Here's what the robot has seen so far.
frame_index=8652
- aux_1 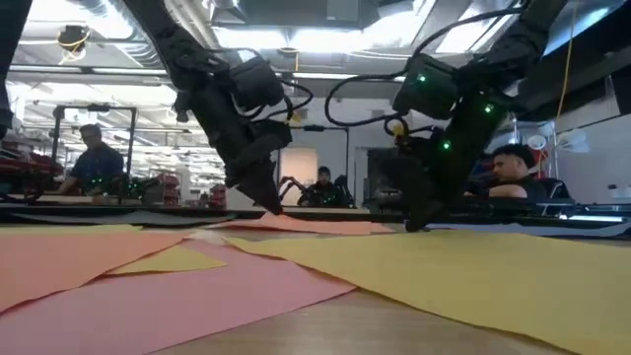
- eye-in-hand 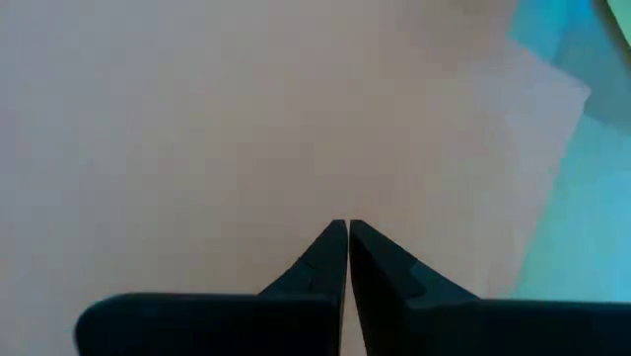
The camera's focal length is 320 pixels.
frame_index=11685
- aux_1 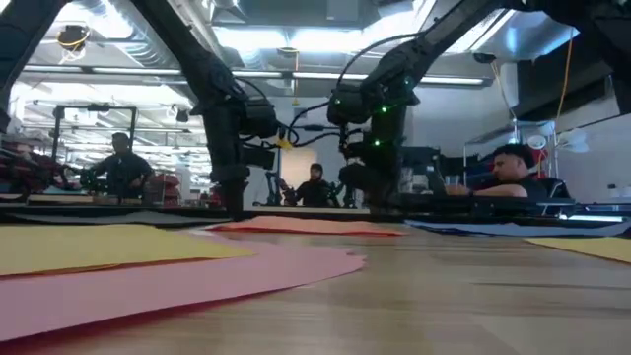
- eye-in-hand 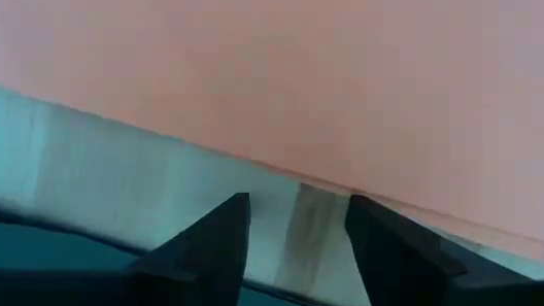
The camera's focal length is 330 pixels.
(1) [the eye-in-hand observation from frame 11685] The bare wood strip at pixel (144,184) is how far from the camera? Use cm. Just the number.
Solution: 10.8
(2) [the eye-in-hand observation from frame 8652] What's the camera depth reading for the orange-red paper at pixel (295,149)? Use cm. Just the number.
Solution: 13.5
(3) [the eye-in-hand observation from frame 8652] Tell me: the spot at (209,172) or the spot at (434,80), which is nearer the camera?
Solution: spot at (209,172)
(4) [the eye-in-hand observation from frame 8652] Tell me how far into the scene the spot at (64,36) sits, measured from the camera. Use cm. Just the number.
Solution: 13.4
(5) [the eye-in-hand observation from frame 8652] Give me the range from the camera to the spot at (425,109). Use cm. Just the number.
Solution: 14.5
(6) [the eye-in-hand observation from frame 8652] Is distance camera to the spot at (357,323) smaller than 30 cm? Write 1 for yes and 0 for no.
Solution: 1
